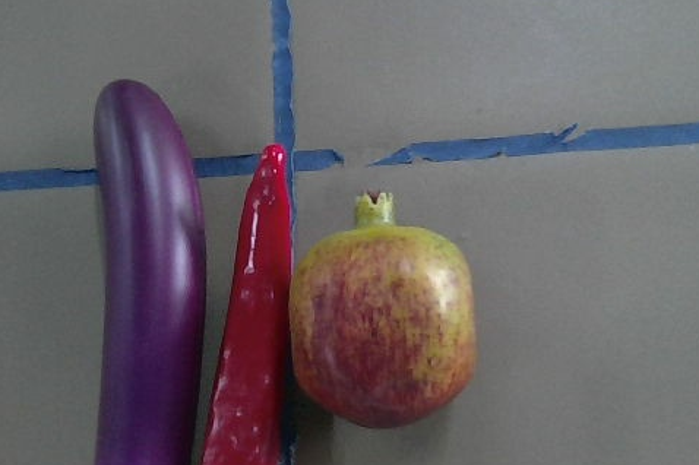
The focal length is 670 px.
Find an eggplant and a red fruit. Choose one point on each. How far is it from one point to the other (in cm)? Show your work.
Eggplant: pixel (148, 186), depth ~ 24.7 cm
Red fruit: pixel (382, 307), depth ~ 20.3 cm
Gap across the image ~ 9.3 cm
Depth gap = 24.7 - 20.3 = 4.4 cm
Total distance = sqrt(gap across the image**2 + depth gap**2) = sqrt(9.3**2 + 4.4**2) = 10.3 cm
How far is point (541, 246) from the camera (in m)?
0.270
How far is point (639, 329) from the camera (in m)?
0.260
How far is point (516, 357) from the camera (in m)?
0.262
